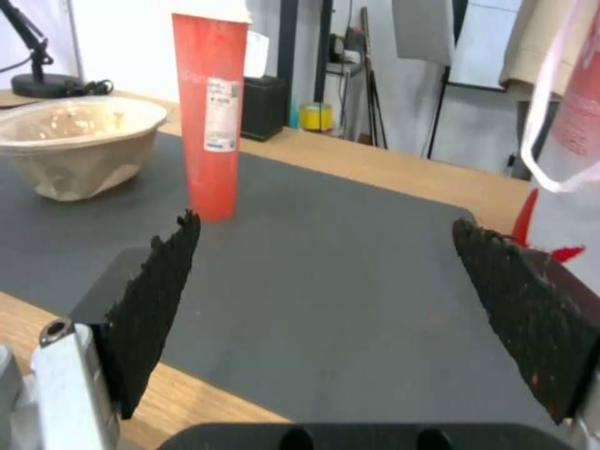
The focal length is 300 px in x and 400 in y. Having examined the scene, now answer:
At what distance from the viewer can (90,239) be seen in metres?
0.336

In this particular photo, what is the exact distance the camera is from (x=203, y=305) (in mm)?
268

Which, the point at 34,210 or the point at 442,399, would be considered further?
the point at 34,210

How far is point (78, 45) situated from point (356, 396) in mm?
1118

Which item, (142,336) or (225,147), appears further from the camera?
(225,147)

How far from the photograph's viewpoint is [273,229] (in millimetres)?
379

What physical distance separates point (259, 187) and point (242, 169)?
68 millimetres

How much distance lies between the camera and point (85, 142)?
32.6cm

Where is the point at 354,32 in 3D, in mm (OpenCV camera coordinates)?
(405, -1095, 2301)

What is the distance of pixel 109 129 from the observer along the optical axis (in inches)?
18.36

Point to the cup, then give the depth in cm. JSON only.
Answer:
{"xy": [213, 119], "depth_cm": 32.9}

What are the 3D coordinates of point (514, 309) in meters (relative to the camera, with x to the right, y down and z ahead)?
(0.064, 0.019, 0.090)

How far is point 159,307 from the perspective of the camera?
93mm

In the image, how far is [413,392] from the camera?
22.7cm

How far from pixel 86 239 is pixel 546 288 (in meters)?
0.395

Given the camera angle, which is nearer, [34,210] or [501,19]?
[34,210]

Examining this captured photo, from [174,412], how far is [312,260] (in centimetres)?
18.3

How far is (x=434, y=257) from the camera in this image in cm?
37.5
